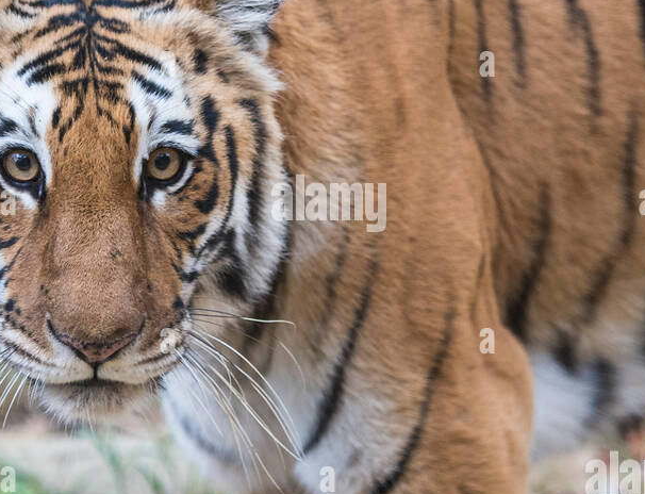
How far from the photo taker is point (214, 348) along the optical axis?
2.46 meters

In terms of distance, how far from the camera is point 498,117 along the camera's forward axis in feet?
9.15

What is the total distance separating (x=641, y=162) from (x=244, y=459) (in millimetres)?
1135

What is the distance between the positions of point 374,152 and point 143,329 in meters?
0.61

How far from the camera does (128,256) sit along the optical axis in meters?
2.12

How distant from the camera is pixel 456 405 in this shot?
2.44 meters

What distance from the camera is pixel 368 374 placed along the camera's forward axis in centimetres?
243

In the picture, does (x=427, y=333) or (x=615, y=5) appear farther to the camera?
(x=615, y=5)

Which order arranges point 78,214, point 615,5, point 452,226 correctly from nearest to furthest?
point 78,214 < point 452,226 < point 615,5

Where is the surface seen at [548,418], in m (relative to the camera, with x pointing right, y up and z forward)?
(0.52, -0.40, 2.89)

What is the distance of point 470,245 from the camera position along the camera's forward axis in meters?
2.52

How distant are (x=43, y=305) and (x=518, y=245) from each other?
116cm

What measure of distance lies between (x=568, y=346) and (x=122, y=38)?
4.22 ft

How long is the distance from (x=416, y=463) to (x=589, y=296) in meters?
0.71

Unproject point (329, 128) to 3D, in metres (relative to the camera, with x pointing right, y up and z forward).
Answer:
(0.01, 0.23, 2.44)

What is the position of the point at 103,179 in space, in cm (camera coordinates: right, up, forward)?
(-37, 11, 212)

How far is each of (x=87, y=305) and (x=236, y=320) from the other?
18.7 inches

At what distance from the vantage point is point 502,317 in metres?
2.84

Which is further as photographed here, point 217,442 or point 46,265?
point 217,442

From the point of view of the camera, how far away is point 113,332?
6.85 feet

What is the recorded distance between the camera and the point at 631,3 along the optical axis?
2958 mm

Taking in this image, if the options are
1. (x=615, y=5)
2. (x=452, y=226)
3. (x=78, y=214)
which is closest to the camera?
(x=78, y=214)

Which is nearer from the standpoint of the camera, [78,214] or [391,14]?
[78,214]
